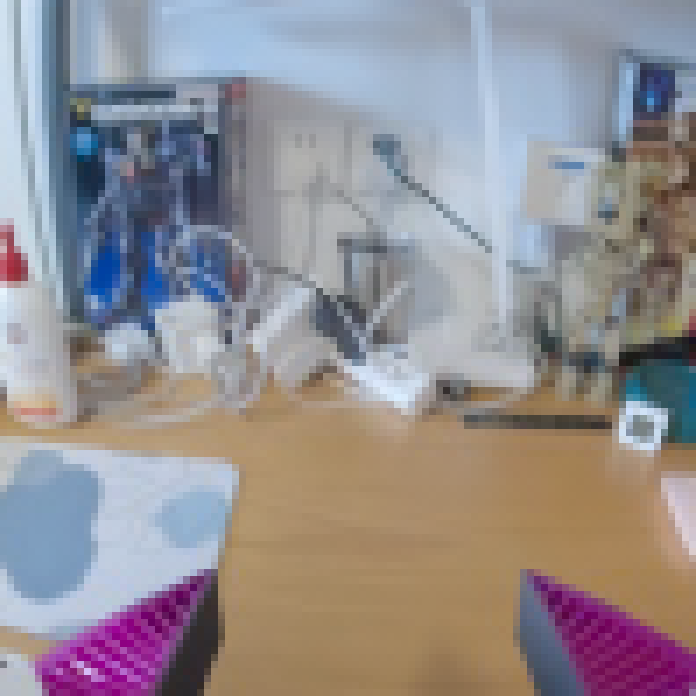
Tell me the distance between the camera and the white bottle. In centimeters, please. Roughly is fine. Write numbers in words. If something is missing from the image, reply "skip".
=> Fifty-two centimetres
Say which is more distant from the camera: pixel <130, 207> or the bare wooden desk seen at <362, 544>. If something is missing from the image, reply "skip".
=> Pixel <130, 207>
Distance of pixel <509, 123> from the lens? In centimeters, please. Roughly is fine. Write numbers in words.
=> Sixty-five centimetres
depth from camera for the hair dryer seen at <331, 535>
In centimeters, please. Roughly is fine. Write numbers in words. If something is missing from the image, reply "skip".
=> skip
